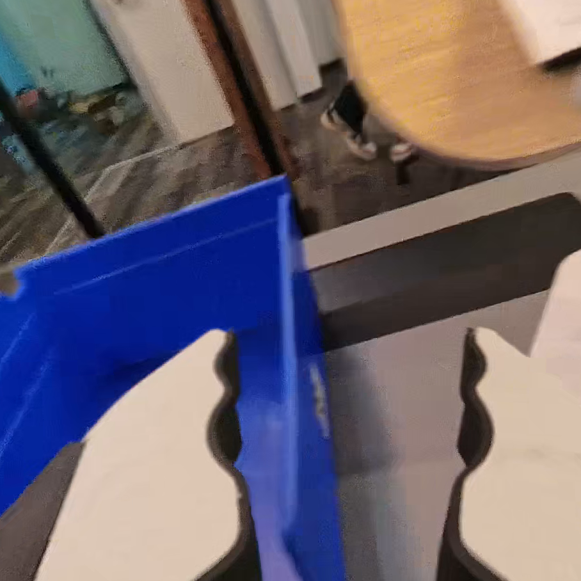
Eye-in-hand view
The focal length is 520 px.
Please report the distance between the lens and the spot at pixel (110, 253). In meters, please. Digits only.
0.39
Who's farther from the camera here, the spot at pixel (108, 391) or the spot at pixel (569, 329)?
spot at pixel (108, 391)
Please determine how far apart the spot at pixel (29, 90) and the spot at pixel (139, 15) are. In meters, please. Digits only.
2.34
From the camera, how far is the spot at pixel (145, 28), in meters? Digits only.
3.84
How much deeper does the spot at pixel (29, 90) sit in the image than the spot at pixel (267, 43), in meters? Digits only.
1.86
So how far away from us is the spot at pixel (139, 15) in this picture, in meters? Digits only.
3.81
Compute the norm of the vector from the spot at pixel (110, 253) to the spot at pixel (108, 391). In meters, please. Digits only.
0.11
